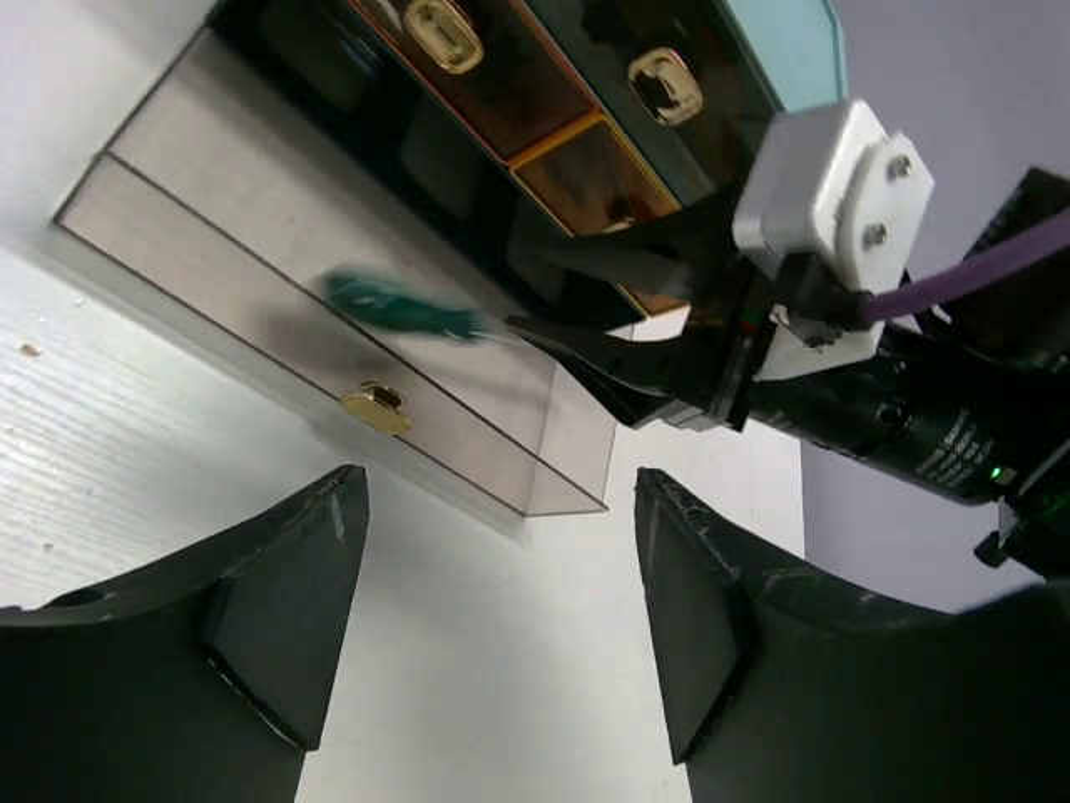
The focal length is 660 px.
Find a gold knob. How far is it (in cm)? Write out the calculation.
Pixel: (377, 402)
Opposite edges: (357, 391), (409, 426)
Size in the image = sqrt((409 - 357)**2 + (426 - 391)**2) = 63 px
True size ~ 3.3 cm
Distance = focal length * true size / size in the image = 660 * 3.3 / 63 = 34.6 cm
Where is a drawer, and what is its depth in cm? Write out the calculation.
Pixel: (221, 196)
Opposite edges: (127, 122), (571, 511)
Size in the image = sqrt((571 - 127)**2 + (511 - 122)**2) = 590 px
True size ~ 32.6 cm
Distance = focal length * true size / size in the image = 660 * 32.6 / 590 = 36.5 cm
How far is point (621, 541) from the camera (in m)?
0.552
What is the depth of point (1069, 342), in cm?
20.5
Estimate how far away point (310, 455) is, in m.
0.351
